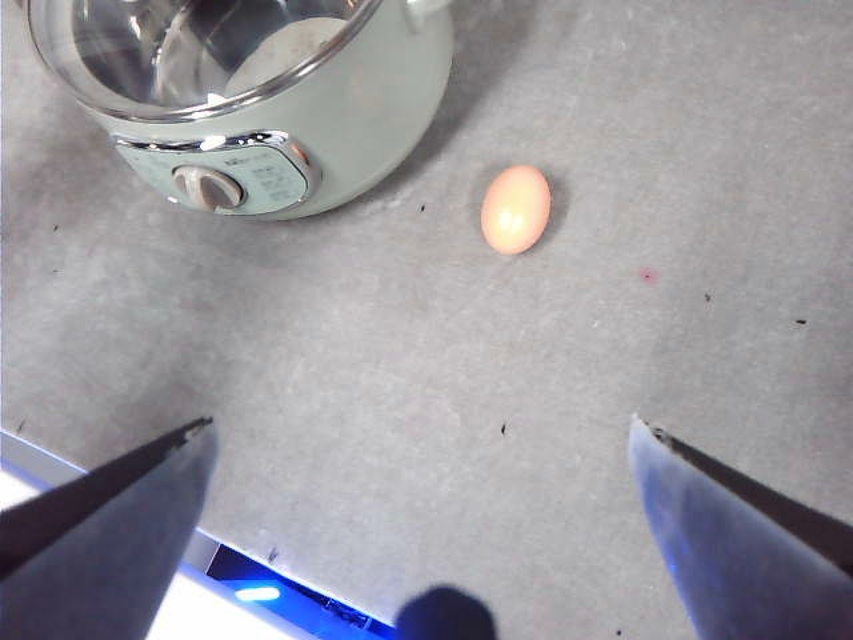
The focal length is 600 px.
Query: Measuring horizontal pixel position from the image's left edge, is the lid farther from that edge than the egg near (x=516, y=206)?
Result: No.
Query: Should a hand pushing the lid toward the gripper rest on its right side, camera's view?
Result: No.
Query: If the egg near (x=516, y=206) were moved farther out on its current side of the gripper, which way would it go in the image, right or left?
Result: Right.
